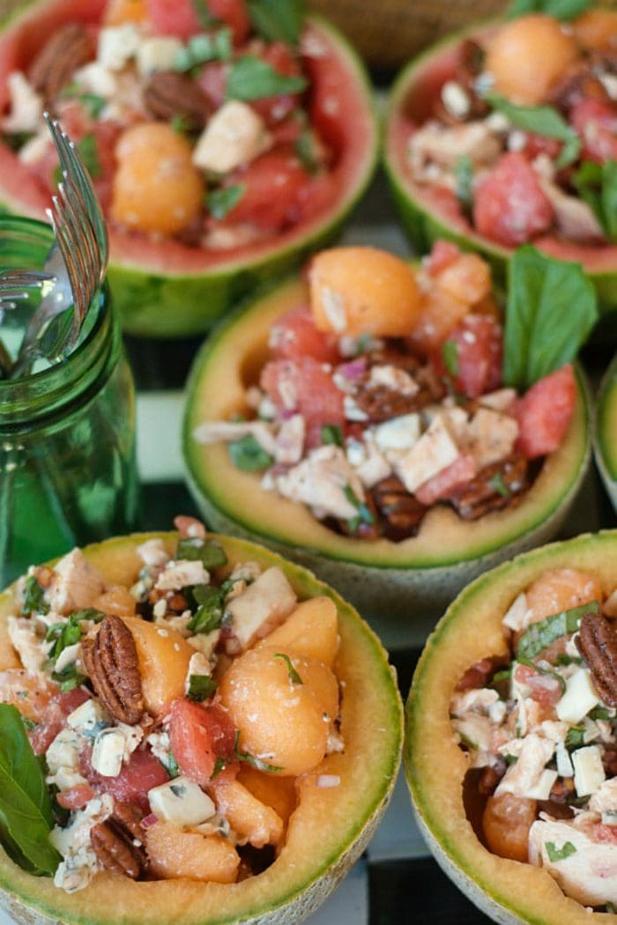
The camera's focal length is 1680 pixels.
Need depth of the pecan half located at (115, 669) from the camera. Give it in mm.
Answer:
505 millimeters
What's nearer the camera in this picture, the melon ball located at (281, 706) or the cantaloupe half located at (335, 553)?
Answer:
the melon ball
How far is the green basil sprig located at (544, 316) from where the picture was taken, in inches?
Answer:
24.1 inches
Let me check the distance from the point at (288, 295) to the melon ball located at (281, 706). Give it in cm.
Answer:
19.8 centimeters
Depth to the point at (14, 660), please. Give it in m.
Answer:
0.529 meters
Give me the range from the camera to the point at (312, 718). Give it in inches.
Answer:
19.8 inches
